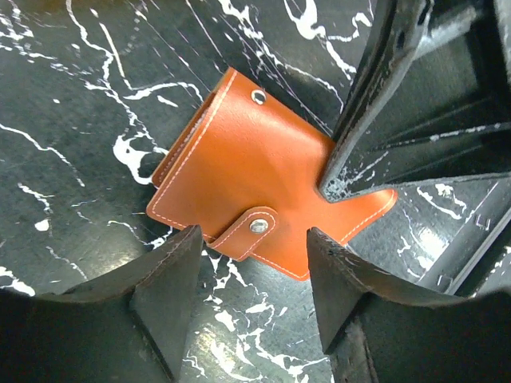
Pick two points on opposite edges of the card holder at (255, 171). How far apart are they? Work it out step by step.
Actual size ≈ 7.6 cm
Opposite edges: (225, 254), (316, 129)
Size in the image = √((316 − 225)² + (254 − 129)²) = 155 px
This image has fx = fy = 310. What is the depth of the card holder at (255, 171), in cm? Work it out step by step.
Depth = focal length × actual size ÷ size in the image = 310 × 7.6 ÷ 155 = 15.2 cm
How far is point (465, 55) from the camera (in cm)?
9.5
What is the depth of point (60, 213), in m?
0.159
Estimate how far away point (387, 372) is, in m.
0.065
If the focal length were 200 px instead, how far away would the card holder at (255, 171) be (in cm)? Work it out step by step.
Depth = focal length × actual size ÷ size in the image = 200 × 7.6 ÷ 155 = 9.8 cm
